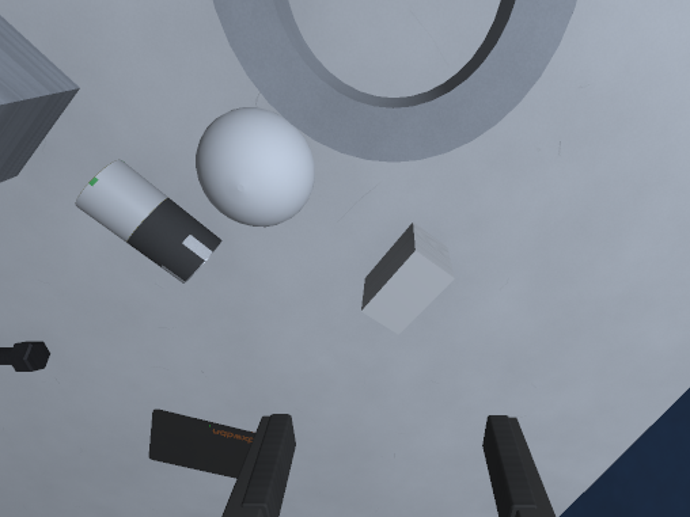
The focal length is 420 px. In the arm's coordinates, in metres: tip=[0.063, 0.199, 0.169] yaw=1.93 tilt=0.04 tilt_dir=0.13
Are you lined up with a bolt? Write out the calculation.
Bolt: at (16, 356)
Where the gripper would land: (391, 310)
Offset right in the picture ≈ -0.199 m
Offset up in the picture ≈ -0.021 m
Picture right, in the arm's axes = (cos(yaw), sin(yaw)) = (cos(1.93), sin(1.93)) = (-0.352, 0.936)
Picture up, in the arm's axes = (-sin(yaw), cos(yaw)) = (-0.936, -0.352)
Move = offset right × picture right + offset up × picture up = -0.199 × (-0.352, 0.936) + (-0.021) × (-0.936, -0.352) = (0.090, -0.179) m
Goal = tip + move = (0.063, 0.199) + (0.090, -0.179) = (0.153, 0.020) m
Distance to move = √(0.090² + (-0.179)²) = 0.200 m
Lined up (within 0.02 m)? 0.200 ≥ 0.02, so no
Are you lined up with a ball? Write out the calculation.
Ball: at (256, 167)
Where the gripper would land: (391, 310)
Offset right in the picture ≈ -0.045 m
Offset up in the picture ≈ 0.087 m
Picture right, in the arm's axes = (cos(yaw), sin(yaw)) = (cos(1.93), sin(1.93)) = (-0.352, 0.936)
Picture up, in the arm's axes = (-sin(yaw), cos(yaw)) = (-0.936, -0.352)
Move = offset right × picture right + offset up × picture up = -0.045 × (-0.352, 0.936) + 0.087 × (-0.936, -0.352) = (-0.066, -0.073) m
Goal = tip + move = (0.063, 0.199) + (-0.066, -0.073) = (-0.003, 0.126) m
Distance to move = √((-0.066)² + (-0.073)²) = 0.098 m
Lined up (within 0.02 m)? 0.098 ≥ 0.02, so no
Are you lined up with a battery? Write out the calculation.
Battery: at (147, 220)
Where the gripper would land: (391, 310)
Offset right in the picture ≈ -0.098 m
Offset up in the picture ≈ 0.059 m
Picture right, in the arm's axes = (cos(yaw), sin(yaw)) = (cos(1.93), sin(1.93)) = (-0.352, 0.936)
Picture up, in the arm's axes = (-sin(yaw), cos(yaw)) = (-0.936, -0.352)
Move = offset right × picture right + offset up × picture up = -0.098 × (-0.352, 0.936) + 0.059 × (-0.936, -0.352) = (-0.021, -0.112) m
Goal = tip + move = (0.063, 0.199) + (-0.021, -0.112) = (0.042, 0.087) m
Distance to move = √((-0.021)² + (-0.112)²) = 0.114 m
Lined up (within 0.02 m)? 0.114 ≥ 0.02, so no
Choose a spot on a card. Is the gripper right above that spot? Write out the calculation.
Card: at (198, 444)
Where the gripper would land: (391, 310)
Offset right in the picture ≈ -0.129 m
Offset up in the picture ≈ -0.110 m
Picture right, in the arm's axes = (cos(yaw), sin(yaw)) = (cos(1.93), sin(1.93)) = (-0.352, 0.936)
Picture up, in the arm's axes = (-sin(yaw), cos(yaw)) = (-0.936, -0.352)
Move = offset right × picture right + offset up × picture up = -0.129 × (-0.352, 0.936) + (-0.110) × (-0.936, -0.352) = (0.148, -0.082) m
Goal = tip + move = (0.063, 0.199) + (0.148, -0.082) = (0.211, 0.117) m
Distance to move = √(0.148² + (-0.082)²) = 0.169 m
Lined up (within 0.02 m)? 0.169 ≥ 0.02, so no
